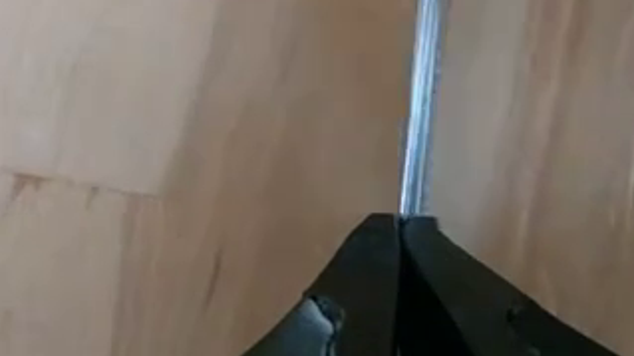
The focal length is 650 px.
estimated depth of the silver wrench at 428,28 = 123mm.
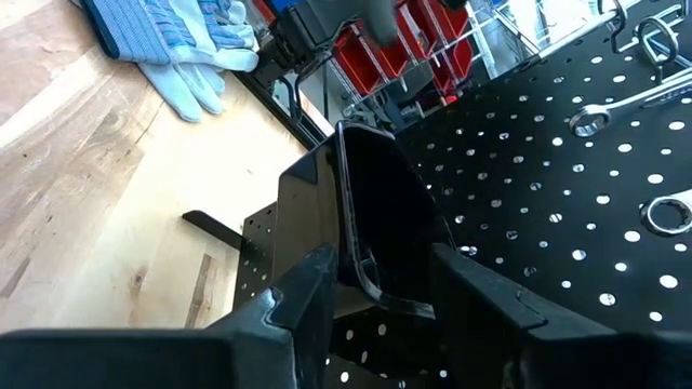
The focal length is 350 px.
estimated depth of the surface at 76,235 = 250mm.
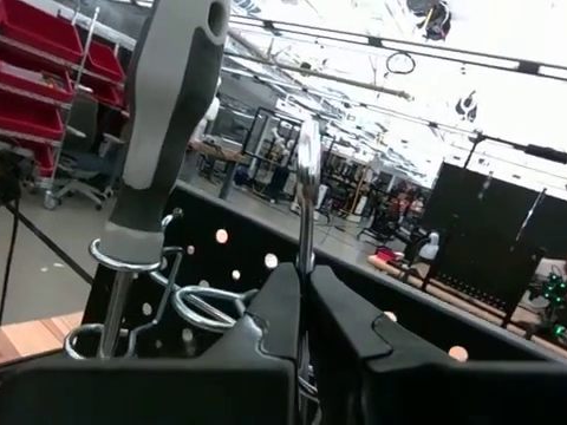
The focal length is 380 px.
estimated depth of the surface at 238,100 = 5687mm.
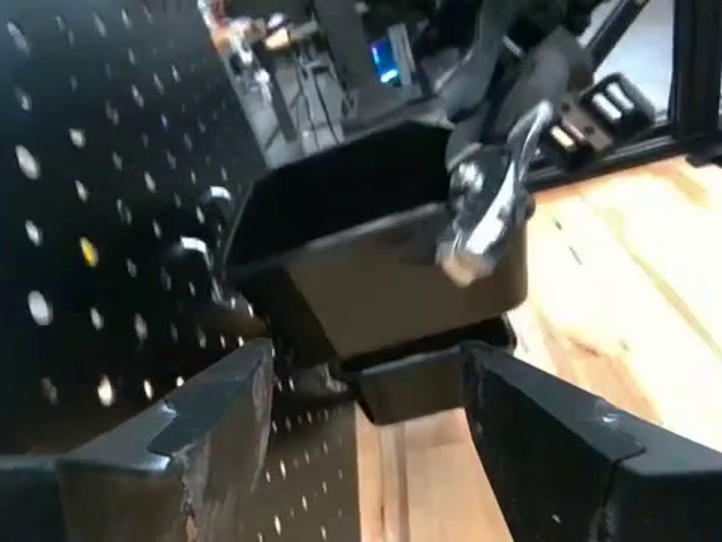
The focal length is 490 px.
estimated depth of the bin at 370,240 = 159mm.
